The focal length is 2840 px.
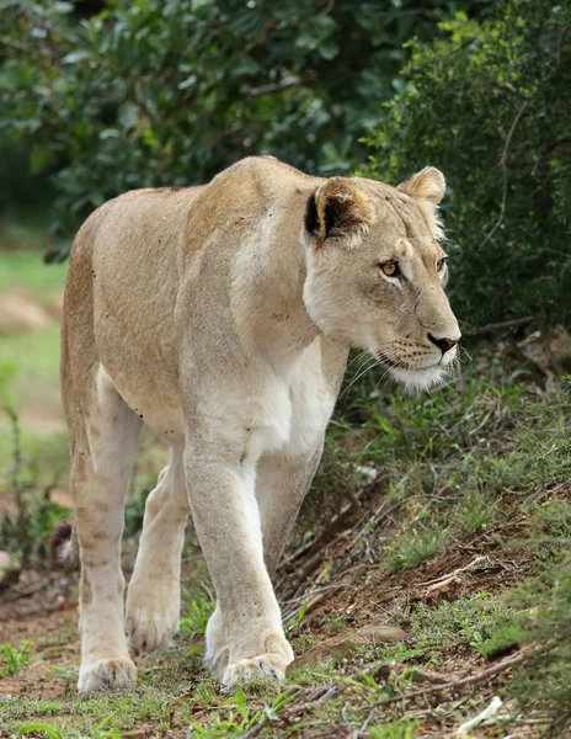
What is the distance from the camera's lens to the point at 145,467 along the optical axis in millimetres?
19953

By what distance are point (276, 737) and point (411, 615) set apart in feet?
6.47

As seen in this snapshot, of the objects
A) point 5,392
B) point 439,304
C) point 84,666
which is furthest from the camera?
point 5,392

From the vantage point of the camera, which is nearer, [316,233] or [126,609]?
[316,233]

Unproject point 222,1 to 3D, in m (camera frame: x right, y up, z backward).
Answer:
(-0.33, 1.93, -14.93)

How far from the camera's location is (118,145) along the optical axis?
53.1ft

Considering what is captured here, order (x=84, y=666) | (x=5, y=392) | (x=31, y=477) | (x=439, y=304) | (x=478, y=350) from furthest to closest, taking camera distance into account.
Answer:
(x=5, y=392)
(x=31, y=477)
(x=478, y=350)
(x=84, y=666)
(x=439, y=304)

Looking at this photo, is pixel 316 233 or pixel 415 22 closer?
pixel 316 233

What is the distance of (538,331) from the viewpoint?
12.6 m

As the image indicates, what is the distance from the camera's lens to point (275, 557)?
9961 millimetres

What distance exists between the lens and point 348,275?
28.7 feet

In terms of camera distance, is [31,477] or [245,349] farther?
[31,477]

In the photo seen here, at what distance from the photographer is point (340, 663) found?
327 inches

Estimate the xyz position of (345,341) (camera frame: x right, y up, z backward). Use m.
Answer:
(0.19, 0.09, -9.10)

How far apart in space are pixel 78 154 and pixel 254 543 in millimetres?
7881

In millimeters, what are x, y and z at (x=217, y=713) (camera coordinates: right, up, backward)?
(-189, -953, -7875)

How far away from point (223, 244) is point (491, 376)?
10.8 feet

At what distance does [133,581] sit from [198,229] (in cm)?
227

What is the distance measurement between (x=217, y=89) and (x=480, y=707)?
30.4ft

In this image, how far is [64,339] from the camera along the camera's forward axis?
11812 millimetres

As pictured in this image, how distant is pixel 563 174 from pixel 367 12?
10.7 ft

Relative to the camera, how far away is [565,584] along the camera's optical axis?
7.01 m

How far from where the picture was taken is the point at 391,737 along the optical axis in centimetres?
661
